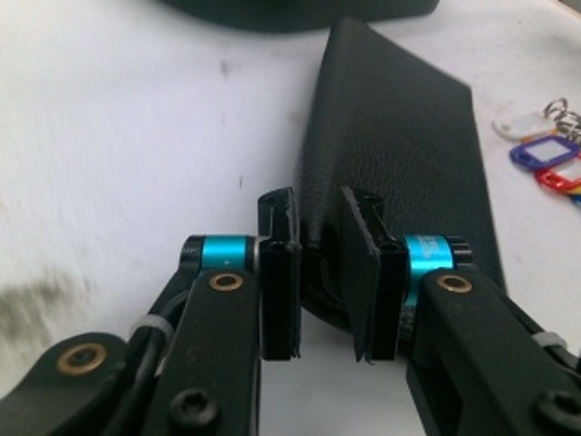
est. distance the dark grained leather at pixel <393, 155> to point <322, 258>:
9.2 centimetres
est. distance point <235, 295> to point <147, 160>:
11.5 centimetres
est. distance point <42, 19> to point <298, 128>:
14.9 centimetres
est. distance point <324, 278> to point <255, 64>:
16.7 centimetres
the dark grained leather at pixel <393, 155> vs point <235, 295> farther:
The dark grained leather at pixel <393, 155>
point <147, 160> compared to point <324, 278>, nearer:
Point <324, 278>
